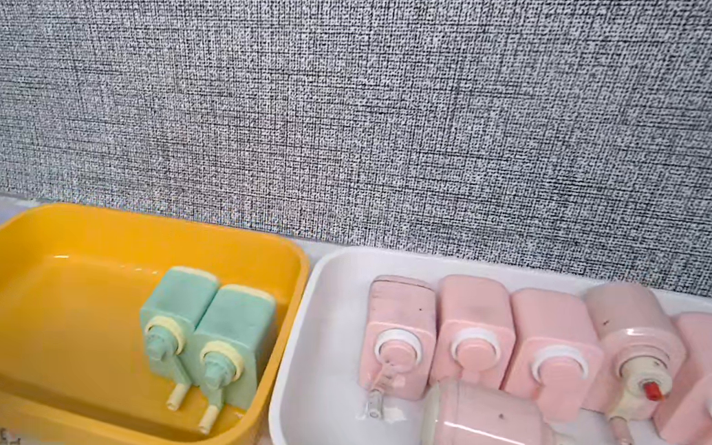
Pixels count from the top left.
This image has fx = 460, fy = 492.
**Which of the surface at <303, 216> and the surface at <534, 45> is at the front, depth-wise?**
The surface at <534, 45>

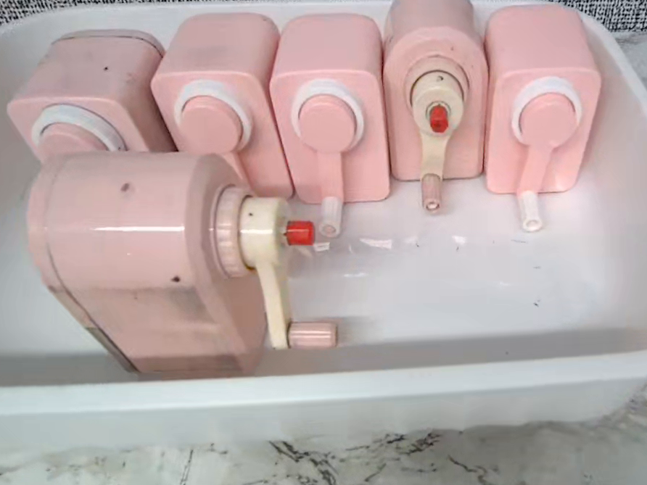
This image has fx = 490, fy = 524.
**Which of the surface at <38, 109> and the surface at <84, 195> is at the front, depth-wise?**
The surface at <84, 195>

